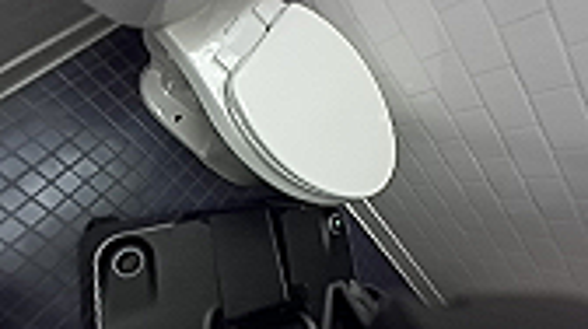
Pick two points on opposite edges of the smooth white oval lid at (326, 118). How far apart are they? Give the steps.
Physical size ≈ 41.5 cm
Edge pixels: (257, 49), (386, 178)
Size in pixels = √((386 - 257)² + (178 - 49)²) = 182 px
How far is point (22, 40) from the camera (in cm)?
68.6
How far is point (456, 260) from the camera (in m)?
1.197
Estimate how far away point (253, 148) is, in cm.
60.5
